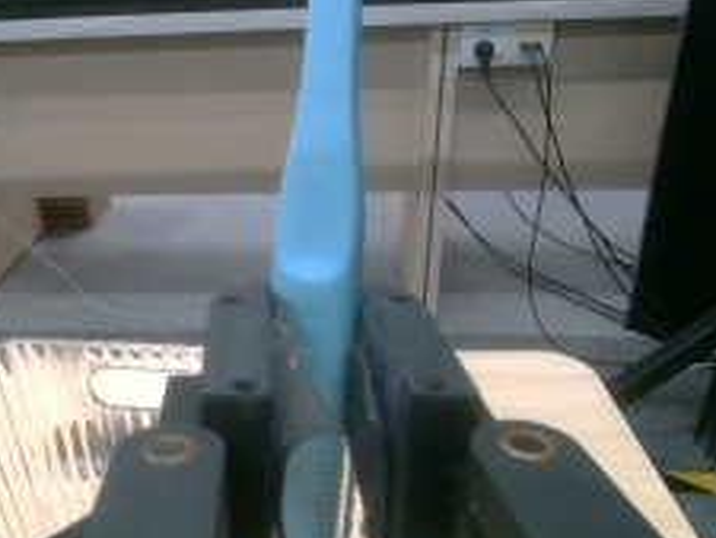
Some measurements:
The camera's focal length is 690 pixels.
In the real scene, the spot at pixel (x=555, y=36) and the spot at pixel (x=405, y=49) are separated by 28 cm, point to point.
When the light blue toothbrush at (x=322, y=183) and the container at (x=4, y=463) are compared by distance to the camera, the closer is the light blue toothbrush.
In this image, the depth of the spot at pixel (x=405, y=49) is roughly 143 cm.
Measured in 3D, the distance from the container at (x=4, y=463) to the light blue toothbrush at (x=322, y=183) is 15 cm.
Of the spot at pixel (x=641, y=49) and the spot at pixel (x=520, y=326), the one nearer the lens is the spot at pixel (x=641, y=49).
